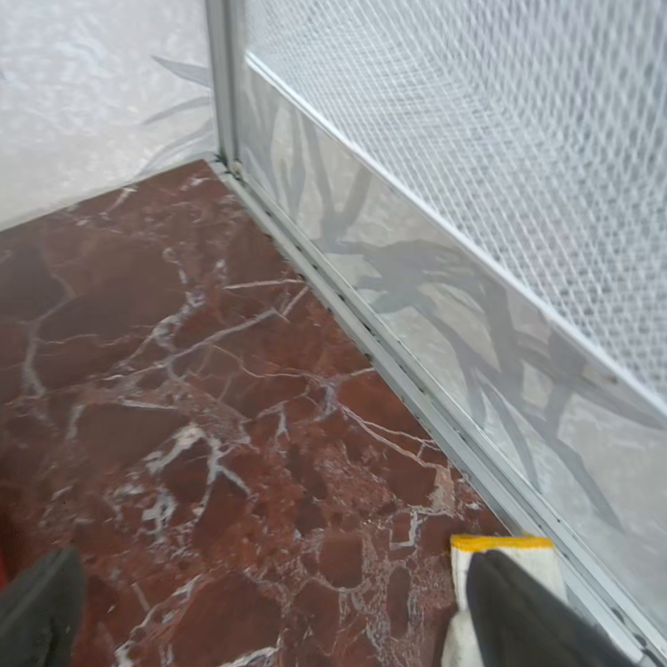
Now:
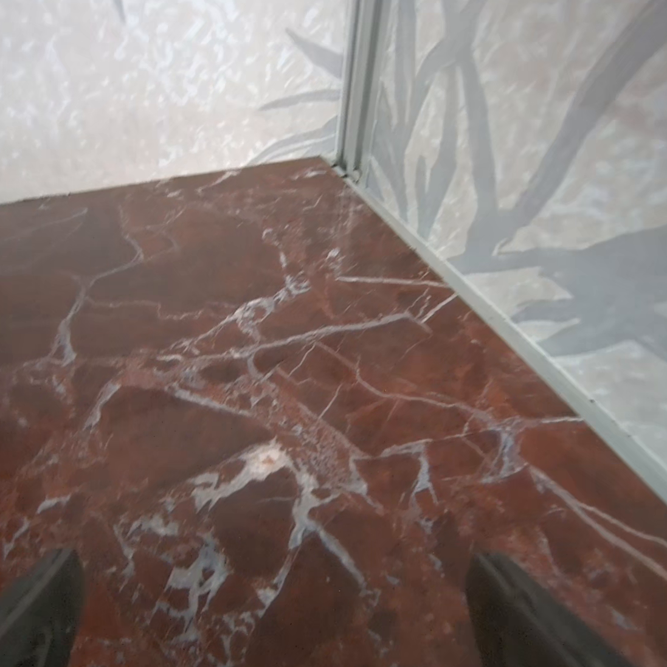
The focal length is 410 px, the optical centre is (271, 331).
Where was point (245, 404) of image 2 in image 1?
[171, 401]
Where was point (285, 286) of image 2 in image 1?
[187, 301]
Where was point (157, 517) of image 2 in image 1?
[129, 485]
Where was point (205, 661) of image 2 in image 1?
[170, 550]
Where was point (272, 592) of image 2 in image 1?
[201, 508]
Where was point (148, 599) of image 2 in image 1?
[133, 528]
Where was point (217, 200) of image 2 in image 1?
[122, 224]
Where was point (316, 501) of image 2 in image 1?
[221, 453]
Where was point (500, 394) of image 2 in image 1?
[329, 361]
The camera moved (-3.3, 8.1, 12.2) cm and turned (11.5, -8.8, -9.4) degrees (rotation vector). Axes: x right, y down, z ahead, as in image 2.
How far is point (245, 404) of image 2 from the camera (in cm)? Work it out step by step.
Match in image 1: (171, 401)
Lens distortion: small
Corrected for the turn = (171, 401) rotated by (-11.5, 8.8, 9.4) degrees = (215, 473)
Shift in y = 473 − 404 = 69 px
Pixels from centre = 473 − 331 = 142 px
Depth = (focal length × move down − pixels from centre × move ahead) / shift = (410 × 8.1 − 142 × 12.2) / 69 = (3321 − 1732.4) / 69 = 1588.6 / 69 = 23.0 cm
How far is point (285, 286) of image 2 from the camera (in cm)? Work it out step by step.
Match in image 1: (187, 301)
Lens distortion: small
Corrected for the turn = (187, 301) rotated by (-11.5, 8.8, 9.4) degrees = (250, 375)
Shift in y = 375 − 286 = 89 px
Pixels from centre = 375 − 331 = 44 px
Depth = (focal length × move down − pixels from centre × move ahead) / shift = (410 × 8.1 − 44 × 12.2) / 89 = (3321 − 536.8) / 89 = 2784.2 / 89 = 31.3 cm
